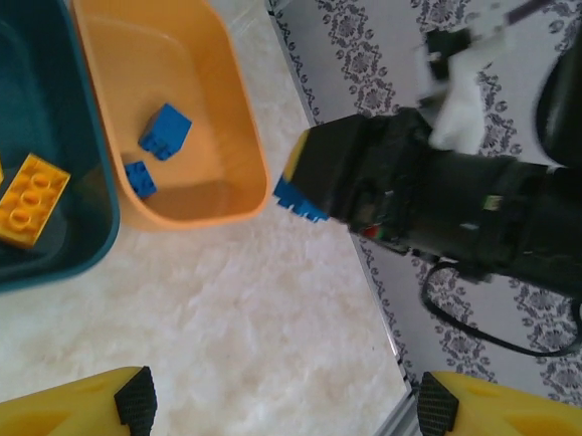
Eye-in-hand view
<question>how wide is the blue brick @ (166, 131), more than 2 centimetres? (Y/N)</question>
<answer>Y</answer>
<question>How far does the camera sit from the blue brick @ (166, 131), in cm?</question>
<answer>37.7 centimetres</answer>
